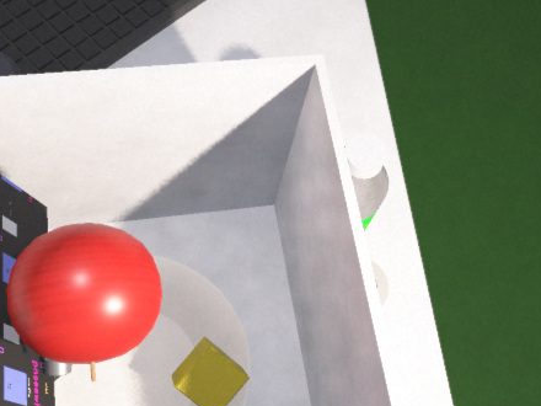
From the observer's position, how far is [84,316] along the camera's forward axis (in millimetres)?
366

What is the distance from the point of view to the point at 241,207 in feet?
2.112

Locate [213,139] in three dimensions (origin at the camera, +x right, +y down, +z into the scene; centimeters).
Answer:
(-4.0, -4.5, 52.2)

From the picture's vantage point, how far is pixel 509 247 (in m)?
1.721

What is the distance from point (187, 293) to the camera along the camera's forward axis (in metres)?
0.594

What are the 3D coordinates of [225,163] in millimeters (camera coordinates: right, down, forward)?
(-34, -30, 559)

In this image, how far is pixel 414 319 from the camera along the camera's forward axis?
2.053 feet

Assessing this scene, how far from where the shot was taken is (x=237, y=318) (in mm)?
582

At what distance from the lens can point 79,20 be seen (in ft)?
2.258

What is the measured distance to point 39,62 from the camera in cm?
66.5

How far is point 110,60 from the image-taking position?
0.683 m
